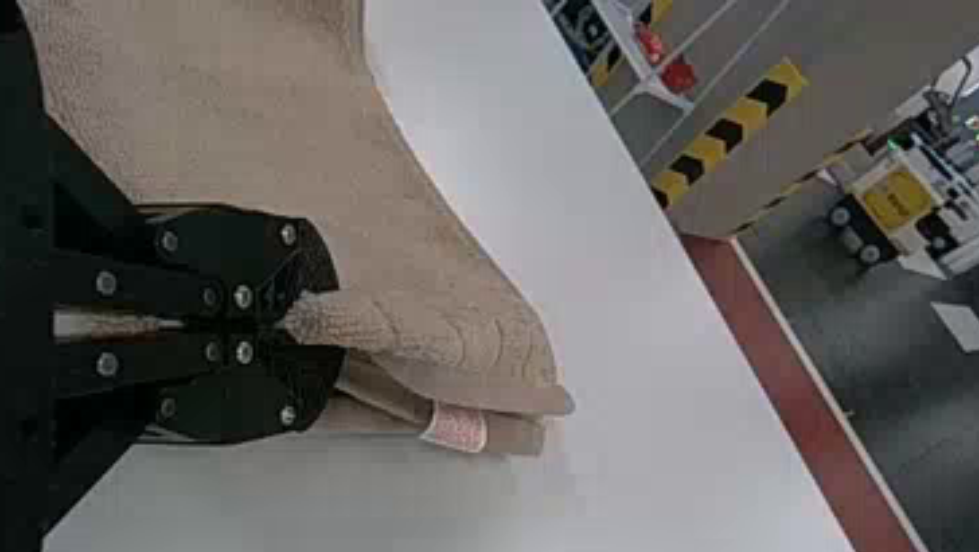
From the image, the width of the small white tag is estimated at 18 mm.
